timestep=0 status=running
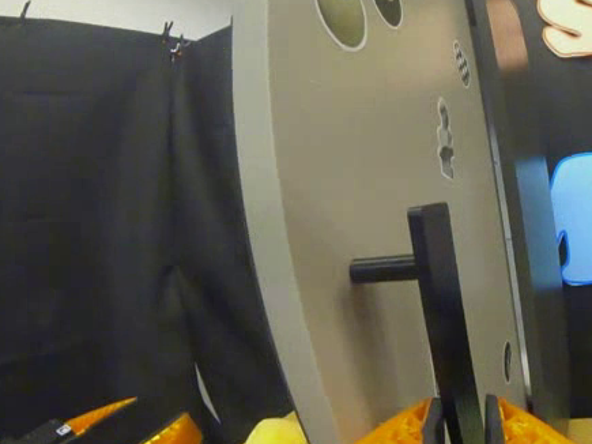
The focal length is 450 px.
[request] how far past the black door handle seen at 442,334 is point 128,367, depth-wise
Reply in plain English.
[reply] 113.7 cm farther.
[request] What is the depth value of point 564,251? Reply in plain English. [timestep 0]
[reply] Point 564,251 sits about 75.9 cm away.
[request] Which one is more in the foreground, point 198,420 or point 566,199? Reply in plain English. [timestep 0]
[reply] Should be point 566,199.
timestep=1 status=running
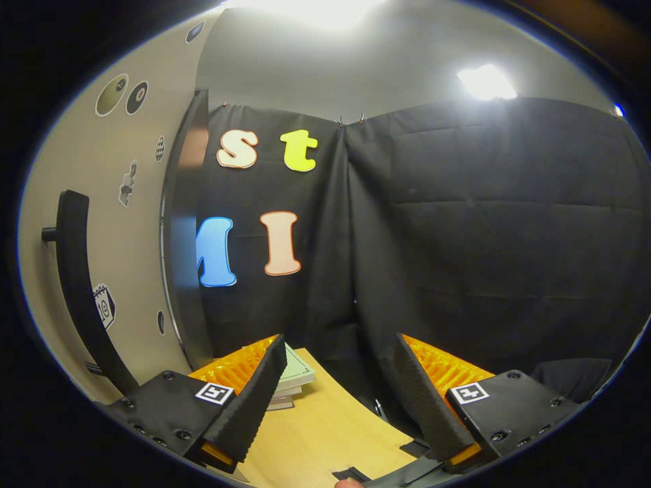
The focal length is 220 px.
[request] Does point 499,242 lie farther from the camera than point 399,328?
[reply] no
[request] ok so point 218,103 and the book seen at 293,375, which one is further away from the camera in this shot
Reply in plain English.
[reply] I think point 218,103.
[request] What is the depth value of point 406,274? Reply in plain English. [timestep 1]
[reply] 76.8 cm or so.
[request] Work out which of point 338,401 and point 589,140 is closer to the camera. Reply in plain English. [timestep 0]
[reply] point 338,401
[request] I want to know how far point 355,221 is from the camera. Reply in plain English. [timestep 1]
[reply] 93.0 cm or so.
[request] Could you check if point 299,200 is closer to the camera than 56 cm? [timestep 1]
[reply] no
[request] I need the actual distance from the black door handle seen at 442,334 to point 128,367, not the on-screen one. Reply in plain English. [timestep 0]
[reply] Estimated: 137.4 cm.
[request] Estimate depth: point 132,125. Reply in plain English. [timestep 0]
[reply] It's about 135.4 cm away.
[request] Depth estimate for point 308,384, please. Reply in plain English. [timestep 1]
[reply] I'd say 54.8 cm.
